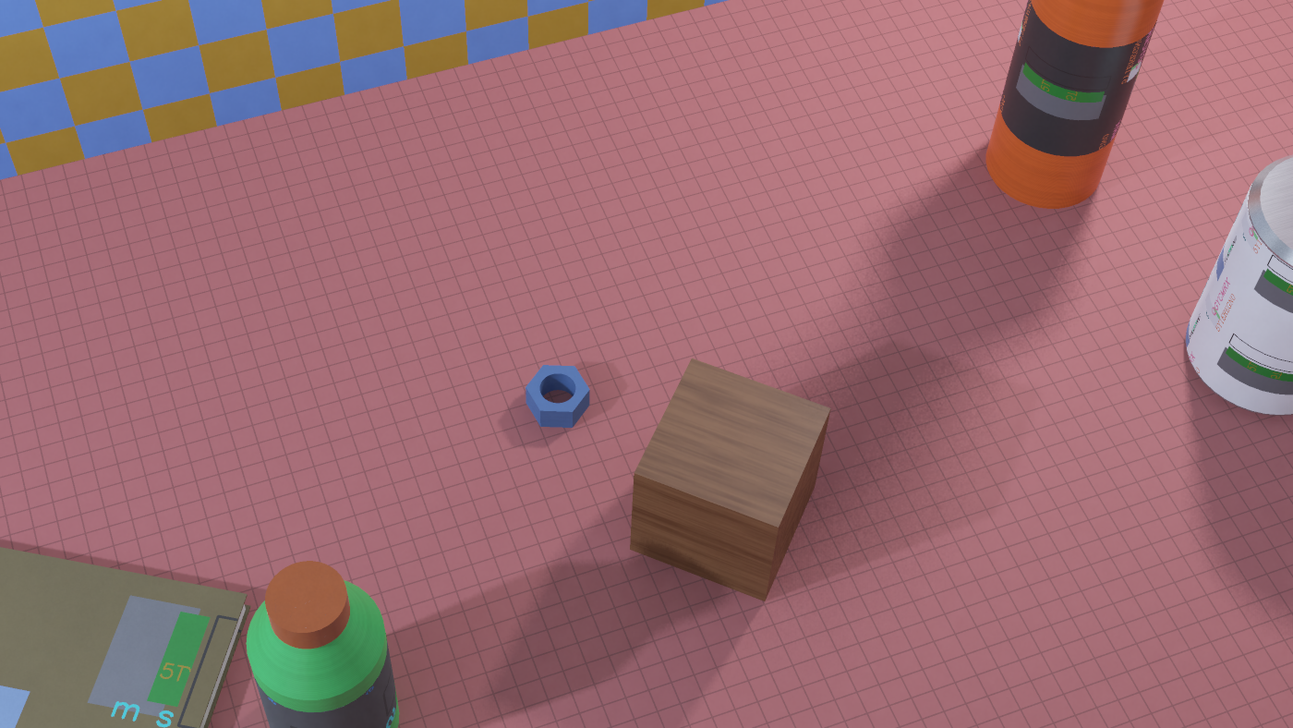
distance from camera to the surface at x=366, y=677?
A: 708 mm B: 1153 mm C: 266 mm D: 434 mm
A
distance from camera to the surface at x=88, y=616?
A: 787 mm B: 221 mm C: 417 mm
A
is the camera less than 2000 mm away from the nut at x=552, y=382
A: Yes B: No
A
Which is more close to camera, the bottle at x=321, y=653 or the surface at x=582, y=647?
A: the surface at x=582, y=647 B: the bottle at x=321, y=653
B
Tell me the distance between the camera and the surface at x=52, y=607.
A: 1651 mm B: 789 mm
B
